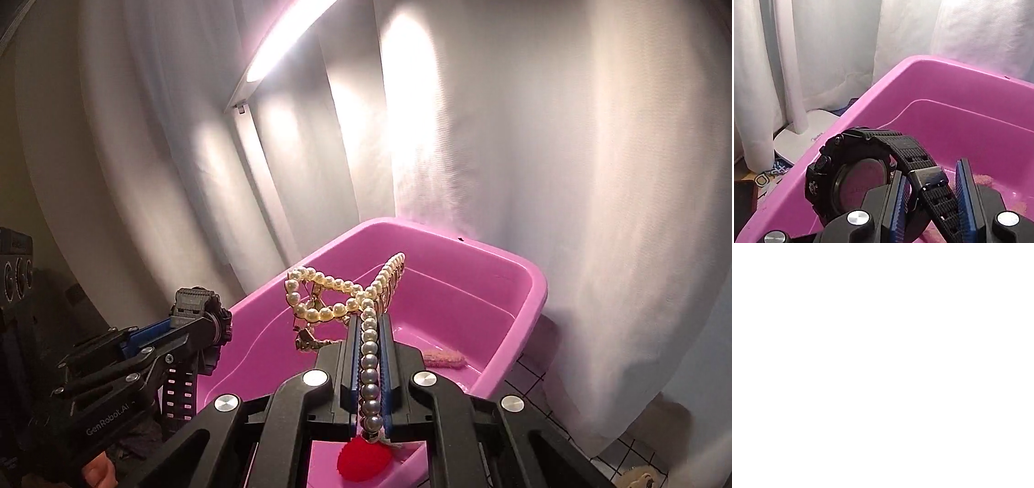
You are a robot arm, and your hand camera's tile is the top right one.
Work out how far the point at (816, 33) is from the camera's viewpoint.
about 41.3 cm
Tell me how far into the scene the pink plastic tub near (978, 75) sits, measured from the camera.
about 34.8 cm
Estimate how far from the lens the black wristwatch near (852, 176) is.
about 13.5 cm
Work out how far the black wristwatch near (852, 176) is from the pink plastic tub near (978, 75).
about 27.0 cm
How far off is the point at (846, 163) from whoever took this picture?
about 13.3 cm
